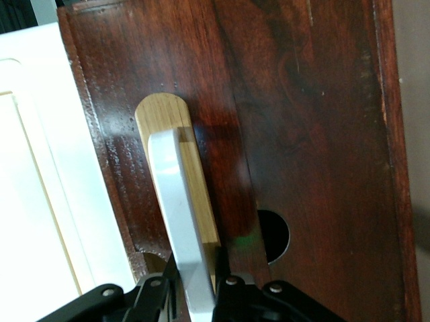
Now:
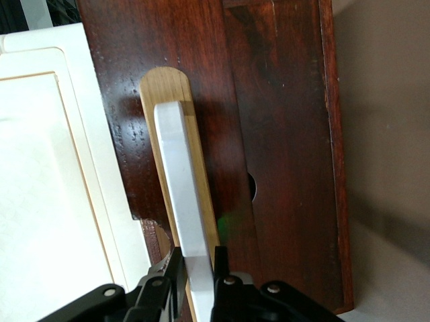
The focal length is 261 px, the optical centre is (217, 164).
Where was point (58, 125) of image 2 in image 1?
[20, 162]
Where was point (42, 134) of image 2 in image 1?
[0, 174]
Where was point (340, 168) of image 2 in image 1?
[406, 202]
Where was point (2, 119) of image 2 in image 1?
out of view
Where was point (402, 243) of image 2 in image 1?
out of view
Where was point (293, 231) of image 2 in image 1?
[342, 288]
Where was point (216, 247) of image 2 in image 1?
moved
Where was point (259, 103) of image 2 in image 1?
[290, 119]
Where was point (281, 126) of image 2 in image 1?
[322, 149]
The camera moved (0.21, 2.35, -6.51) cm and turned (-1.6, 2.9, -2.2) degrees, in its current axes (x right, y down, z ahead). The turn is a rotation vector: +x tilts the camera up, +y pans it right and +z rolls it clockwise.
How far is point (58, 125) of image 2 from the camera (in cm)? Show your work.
Match in image 1: (20, 162)
Lens distortion: small
With the camera's turn undone = (20, 162) rotated by (1.6, -2.9, 2.2) degrees = (-1, 146)
Disparity in x = -1 - 58 = -59 px
Pixels from centre = -1 - 217 = -218 px
Depth = (focal length * move right - pixels from centre * move ahead) / disparity = (261 * 0.21 - (-218) * (-6.51)) / (-59) = (54.81 - 1419.18) / (-59) = -1364.37 / (-59) = 23.1 cm
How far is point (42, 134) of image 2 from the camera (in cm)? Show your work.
Match in image 1: (0, 174)
Lens distortion: small
With the camera's turn undone = (0, 174) rotated by (1.6, -2.9, 2.2) degrees = (-23, 158)
Disparity in x = -23 - 42 = -65 px
Pixels from centre = -23 - 217 = -240 px
Depth = (focal length * move right - pixels from centre * move ahead) / disparity = (261 * 0.21 - (-240) * (-6.51)) / (-65) = (54.81 - 1562.4) / (-65) = -1507.59 / (-65) = 23.2 cm
